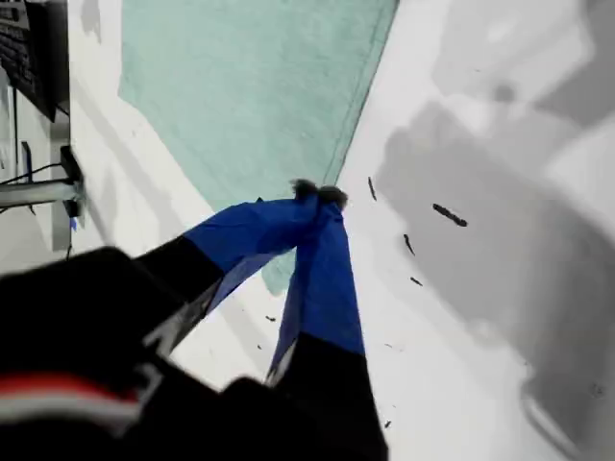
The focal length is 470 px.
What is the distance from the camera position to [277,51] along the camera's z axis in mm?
249

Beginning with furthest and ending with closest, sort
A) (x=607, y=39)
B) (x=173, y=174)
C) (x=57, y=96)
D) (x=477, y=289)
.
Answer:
(x=57, y=96) > (x=173, y=174) > (x=477, y=289) > (x=607, y=39)

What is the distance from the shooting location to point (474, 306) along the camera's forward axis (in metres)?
0.187

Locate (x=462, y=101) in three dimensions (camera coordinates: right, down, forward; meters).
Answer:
(0.058, -0.047, 0.173)

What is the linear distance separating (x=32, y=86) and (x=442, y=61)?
24.68 inches

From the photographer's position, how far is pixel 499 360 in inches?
7.21

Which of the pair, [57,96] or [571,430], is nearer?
[571,430]

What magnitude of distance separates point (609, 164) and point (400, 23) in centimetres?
9.4

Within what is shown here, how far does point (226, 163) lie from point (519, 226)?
198 mm

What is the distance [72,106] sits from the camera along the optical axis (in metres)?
0.564

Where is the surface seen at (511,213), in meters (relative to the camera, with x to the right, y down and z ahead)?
(0.073, -0.006, 0.167)

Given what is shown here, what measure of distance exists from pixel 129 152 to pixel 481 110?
0.362 meters

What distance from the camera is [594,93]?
140 mm

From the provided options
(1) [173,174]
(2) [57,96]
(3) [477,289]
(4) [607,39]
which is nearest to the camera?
(4) [607,39]

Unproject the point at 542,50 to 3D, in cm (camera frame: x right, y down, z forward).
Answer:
(7.4, -5.6, 14.8)

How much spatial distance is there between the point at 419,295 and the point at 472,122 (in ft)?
0.253

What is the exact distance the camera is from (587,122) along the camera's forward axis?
0.143 m

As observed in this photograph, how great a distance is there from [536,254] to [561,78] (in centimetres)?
5.7

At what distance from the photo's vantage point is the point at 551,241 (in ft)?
0.520

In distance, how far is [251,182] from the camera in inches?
11.53

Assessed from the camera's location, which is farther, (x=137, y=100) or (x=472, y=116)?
(x=137, y=100)

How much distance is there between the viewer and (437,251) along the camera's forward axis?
0.639ft
